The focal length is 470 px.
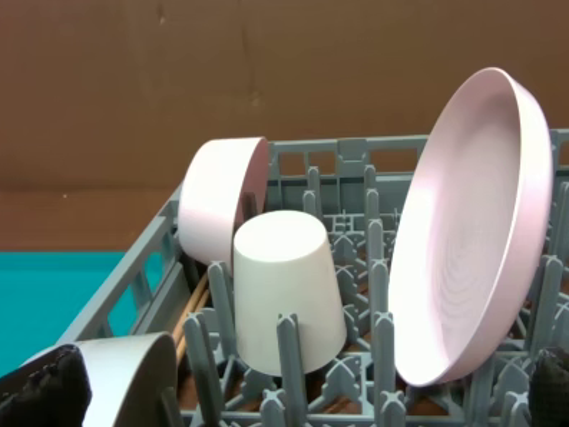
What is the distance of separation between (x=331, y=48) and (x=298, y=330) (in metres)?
0.383

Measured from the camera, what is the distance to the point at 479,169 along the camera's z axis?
0.289m

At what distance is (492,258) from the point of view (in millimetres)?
250

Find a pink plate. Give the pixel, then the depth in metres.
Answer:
(476, 234), 0.277 metres

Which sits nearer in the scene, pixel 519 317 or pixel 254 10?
pixel 519 317

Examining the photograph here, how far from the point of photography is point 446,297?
0.293 meters

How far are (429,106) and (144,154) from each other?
1.285ft

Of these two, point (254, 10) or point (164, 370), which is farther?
point (254, 10)

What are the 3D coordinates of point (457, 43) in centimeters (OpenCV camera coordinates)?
(20.0, -19.6, 52.0)

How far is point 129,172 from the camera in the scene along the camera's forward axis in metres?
0.681

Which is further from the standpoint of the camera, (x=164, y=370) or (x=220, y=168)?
(x=220, y=168)

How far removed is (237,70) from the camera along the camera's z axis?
0.582 m

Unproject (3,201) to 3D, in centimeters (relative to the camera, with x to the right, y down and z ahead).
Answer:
(-40.9, -1.8, 69.5)

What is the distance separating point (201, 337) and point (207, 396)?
44mm

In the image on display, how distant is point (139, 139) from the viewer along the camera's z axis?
25.70 inches

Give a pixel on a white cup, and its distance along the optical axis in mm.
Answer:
(285, 297), 269 mm

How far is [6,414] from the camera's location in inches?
2.90

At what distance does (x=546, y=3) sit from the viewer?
0.485m

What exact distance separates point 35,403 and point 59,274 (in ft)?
1.461
